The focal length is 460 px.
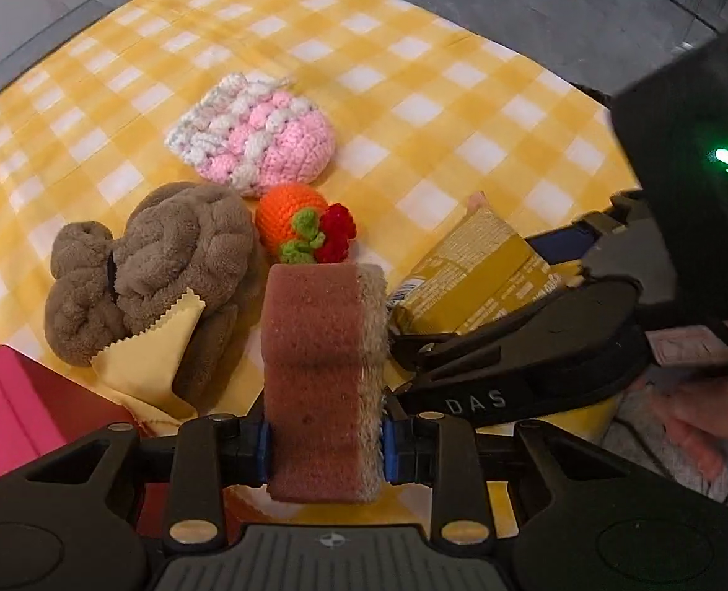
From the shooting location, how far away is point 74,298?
18.3 cm

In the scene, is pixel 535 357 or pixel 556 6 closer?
pixel 535 357

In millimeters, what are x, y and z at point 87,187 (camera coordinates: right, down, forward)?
(-187, -74, 269)

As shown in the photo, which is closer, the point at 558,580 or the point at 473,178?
the point at 558,580

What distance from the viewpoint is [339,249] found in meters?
0.239

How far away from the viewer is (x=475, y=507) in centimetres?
6.7

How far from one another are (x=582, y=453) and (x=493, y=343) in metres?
0.064

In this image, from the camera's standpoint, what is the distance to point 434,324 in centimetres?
19.8

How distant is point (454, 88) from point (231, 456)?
30.3 centimetres

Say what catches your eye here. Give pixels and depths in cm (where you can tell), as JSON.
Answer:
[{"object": "yellow checked cloth", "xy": [391, 59], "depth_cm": 32.5}, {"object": "reddish-brown sponge", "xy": [317, 344]}, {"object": "pale yellow cloth", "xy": [149, 357], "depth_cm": 18.0}, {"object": "brown plush towel", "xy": [156, 270], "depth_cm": 18.9}, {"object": "red flower", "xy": [336, 231], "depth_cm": 23.6}, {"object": "pink-and-white crochet pouch", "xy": [254, 134], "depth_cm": 24.6}]

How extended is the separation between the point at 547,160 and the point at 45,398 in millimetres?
306

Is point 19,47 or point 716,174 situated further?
point 19,47

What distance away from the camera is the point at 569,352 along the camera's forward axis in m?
0.113

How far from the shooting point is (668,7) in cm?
122.0

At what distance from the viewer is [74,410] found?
12.0cm

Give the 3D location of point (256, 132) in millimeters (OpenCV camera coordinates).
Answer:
(-60, -92, 246)

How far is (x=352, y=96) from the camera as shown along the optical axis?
0.305 m

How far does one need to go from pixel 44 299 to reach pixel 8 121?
216mm
